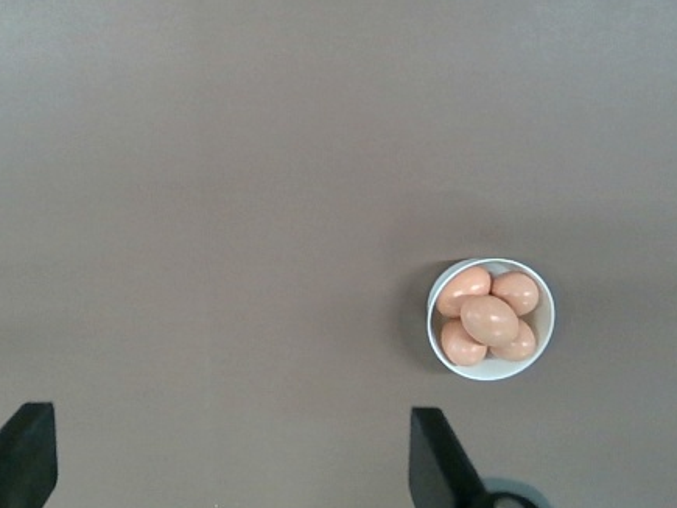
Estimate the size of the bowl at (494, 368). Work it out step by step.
True size ~ 11.7 cm
Edge pixels: (427, 319), (554, 319)
Apparent size = 554 - 427 = 127 px
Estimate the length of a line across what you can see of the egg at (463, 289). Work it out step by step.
True size ~ 5.9 cm
Edge pixels: (437, 310), (488, 271)
Apparent size = sqrt((488 - 437)**2 + (310 - 271)**2) = 64 px
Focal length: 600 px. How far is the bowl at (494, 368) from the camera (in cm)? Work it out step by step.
Distance from the camera = focal length * true size / apparent size = 600 * 11.7 / 127 = 55.3 cm
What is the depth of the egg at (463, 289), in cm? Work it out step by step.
Distance from the camera = focal length * true size / apparent size = 600 * 5.9 / 64 = 55.3 cm
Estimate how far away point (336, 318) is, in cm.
60.0
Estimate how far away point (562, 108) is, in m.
0.57
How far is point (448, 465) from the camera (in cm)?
11.9
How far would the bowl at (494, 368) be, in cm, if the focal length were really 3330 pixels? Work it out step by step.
Distance from the camera = focal length * true size / apparent size = 3330 * 11.7 / 127 = 306.8 cm
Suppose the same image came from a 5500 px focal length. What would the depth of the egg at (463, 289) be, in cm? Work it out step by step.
Distance from the camera = focal length * true size / apparent size = 5500 * 5.9 / 64 = 507.0 cm
